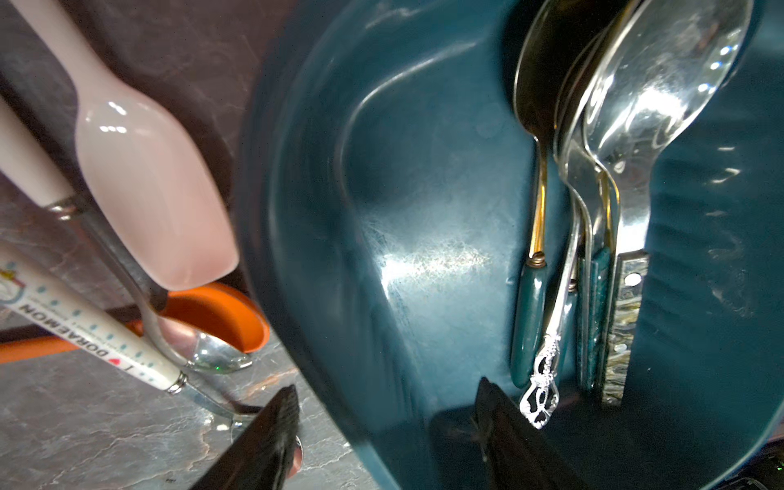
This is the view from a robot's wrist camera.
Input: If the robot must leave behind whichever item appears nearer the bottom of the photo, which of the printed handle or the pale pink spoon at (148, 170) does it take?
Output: the pale pink spoon
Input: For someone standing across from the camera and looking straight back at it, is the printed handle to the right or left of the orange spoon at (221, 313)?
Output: right
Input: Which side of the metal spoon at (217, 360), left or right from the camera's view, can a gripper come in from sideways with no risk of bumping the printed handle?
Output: right
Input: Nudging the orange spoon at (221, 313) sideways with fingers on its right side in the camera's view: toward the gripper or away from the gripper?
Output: away from the gripper
